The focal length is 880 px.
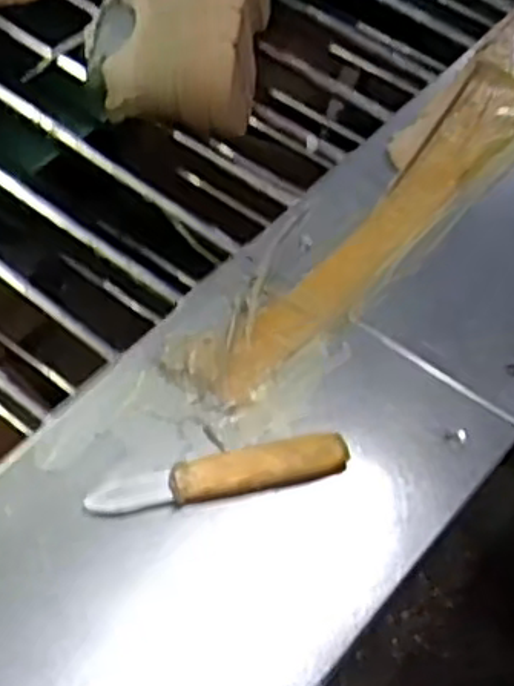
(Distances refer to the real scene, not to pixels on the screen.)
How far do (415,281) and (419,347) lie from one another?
2.30 inches

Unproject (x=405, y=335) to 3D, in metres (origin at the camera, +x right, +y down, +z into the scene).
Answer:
(0.103, -0.003, 0.623)

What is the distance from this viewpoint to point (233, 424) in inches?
22.34

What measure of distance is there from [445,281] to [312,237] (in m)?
0.102

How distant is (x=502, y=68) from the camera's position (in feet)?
2.627

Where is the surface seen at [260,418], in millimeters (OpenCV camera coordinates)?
(2, 50, 575)

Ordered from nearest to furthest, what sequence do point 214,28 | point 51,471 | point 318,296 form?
point 51,471 → point 318,296 → point 214,28

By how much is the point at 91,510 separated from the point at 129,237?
64.5cm

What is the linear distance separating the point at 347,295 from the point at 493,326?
0.104 metres

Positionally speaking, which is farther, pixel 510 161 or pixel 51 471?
pixel 510 161

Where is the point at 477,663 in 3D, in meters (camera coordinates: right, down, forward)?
(0.316, 0.457, 1.213)

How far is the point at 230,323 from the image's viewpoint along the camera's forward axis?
614mm

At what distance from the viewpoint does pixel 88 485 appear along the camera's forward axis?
531 millimetres

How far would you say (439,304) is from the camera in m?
0.645

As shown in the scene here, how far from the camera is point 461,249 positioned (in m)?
0.673

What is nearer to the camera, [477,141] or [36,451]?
[36,451]

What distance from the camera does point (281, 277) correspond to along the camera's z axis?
63.9 cm

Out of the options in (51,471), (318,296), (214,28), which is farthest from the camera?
(214,28)

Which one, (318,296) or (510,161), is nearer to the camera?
(318,296)

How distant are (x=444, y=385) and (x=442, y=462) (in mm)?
60

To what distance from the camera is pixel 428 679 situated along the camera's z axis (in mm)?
1196

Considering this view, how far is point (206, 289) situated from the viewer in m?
0.653

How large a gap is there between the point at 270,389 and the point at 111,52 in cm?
34.5
